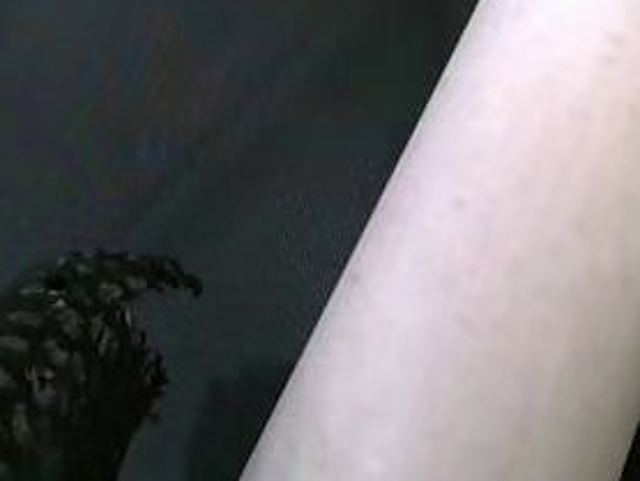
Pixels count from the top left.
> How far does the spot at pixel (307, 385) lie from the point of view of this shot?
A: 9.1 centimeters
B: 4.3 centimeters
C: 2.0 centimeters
A
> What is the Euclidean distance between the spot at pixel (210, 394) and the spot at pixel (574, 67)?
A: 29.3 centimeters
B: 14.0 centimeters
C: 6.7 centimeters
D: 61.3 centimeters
C
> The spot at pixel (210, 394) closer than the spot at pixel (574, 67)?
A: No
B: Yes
A
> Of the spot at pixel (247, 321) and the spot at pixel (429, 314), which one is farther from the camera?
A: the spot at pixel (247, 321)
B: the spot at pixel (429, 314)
A
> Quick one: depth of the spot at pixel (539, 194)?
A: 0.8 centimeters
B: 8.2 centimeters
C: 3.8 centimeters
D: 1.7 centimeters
B
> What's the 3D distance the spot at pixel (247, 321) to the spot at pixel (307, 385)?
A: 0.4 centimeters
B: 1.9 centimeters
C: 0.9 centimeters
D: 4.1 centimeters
D
